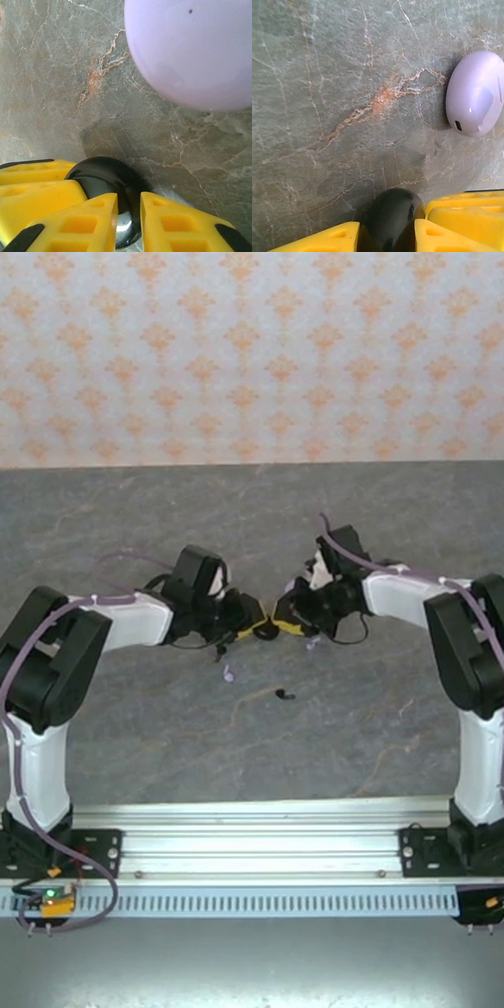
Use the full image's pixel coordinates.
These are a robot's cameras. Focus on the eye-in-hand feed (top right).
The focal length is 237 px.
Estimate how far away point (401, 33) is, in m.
0.099
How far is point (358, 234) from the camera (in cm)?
8.4
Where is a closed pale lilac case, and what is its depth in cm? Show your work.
Position in the image: (476, 93)
Endpoints: (465, 134), (486, 51)
Apparent size = sqrt((486 - 465)**2 + (134 - 51)**2) = 86 px
Real size ~ 4.6 cm
Depth = focal length * real size / apparent size = 237 * 4.6 / 86 = 12.7 cm
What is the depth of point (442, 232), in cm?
7.8
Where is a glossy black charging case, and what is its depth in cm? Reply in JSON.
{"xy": [390, 207], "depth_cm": 8.9}
